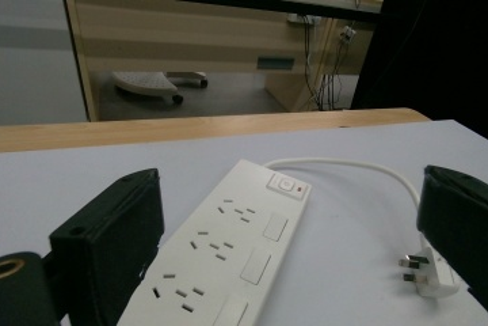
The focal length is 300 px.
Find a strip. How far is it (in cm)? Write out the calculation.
Pixel: (229, 250)
Endpoints: (172, 234), (271, 284)
Size in pixels = sqrt((271 - 172)^2 + (284 - 234)^2) = 111 px
Physical size ≈ 8.5 cm
Depth = focal length * physical size / size in pixels = 300 * 8.5 / 111 = 23.0 cm
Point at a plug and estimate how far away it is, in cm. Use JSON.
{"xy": [429, 270], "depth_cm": 24.1}
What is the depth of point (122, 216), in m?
0.07
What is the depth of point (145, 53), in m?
1.33
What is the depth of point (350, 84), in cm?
180.2
